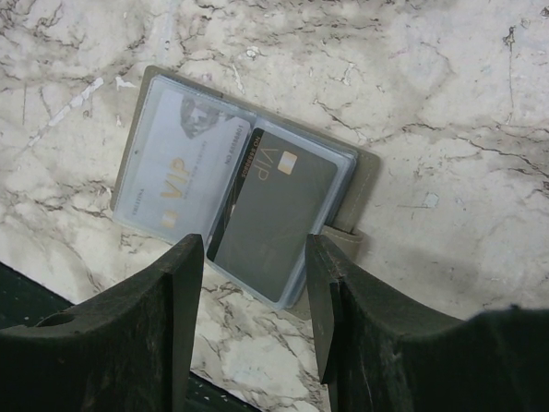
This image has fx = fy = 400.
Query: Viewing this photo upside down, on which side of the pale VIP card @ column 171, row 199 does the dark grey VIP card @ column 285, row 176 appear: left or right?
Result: Left
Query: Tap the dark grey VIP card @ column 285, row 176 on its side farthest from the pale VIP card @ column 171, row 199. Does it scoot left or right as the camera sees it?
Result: Left
